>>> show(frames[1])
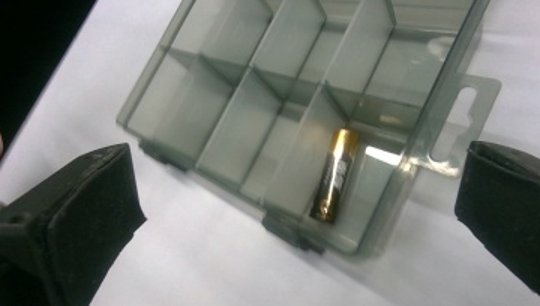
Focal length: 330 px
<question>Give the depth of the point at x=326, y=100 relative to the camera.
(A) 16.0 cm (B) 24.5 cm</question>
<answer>(A)</answer>
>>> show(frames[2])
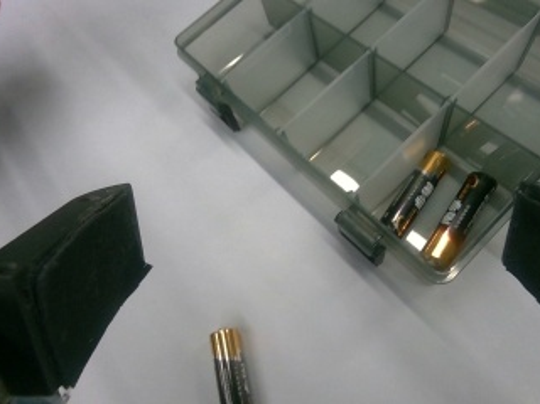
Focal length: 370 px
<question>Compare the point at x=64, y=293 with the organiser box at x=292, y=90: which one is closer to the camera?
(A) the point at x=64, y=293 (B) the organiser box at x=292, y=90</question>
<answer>(A)</answer>
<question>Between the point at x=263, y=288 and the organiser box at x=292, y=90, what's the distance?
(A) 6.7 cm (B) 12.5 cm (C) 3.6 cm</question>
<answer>(B)</answer>
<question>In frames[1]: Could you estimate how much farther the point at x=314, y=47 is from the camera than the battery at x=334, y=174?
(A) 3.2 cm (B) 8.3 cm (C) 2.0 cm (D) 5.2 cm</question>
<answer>(D)</answer>
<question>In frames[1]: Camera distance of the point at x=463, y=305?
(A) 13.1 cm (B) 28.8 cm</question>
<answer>(A)</answer>
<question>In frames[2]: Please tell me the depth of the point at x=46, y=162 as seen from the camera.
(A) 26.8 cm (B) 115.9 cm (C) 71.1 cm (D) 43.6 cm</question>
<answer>(A)</answer>
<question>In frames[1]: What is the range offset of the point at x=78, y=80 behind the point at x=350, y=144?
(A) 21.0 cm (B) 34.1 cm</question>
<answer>(A)</answer>
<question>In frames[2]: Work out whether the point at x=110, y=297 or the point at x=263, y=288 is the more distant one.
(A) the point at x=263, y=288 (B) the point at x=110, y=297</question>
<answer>(A)</answer>
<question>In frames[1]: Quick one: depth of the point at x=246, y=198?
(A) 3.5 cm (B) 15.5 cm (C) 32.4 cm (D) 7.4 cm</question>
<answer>(B)</answer>
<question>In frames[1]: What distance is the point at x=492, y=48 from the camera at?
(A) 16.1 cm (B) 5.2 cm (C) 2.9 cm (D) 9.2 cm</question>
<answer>(A)</answer>
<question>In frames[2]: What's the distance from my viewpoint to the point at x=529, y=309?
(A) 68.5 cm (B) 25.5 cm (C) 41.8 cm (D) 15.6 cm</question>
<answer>(D)</answer>
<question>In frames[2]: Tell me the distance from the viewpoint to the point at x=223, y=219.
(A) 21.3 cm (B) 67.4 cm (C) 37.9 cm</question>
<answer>(A)</answer>
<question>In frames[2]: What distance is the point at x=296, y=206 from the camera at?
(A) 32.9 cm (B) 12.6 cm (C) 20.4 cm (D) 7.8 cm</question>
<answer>(C)</answer>
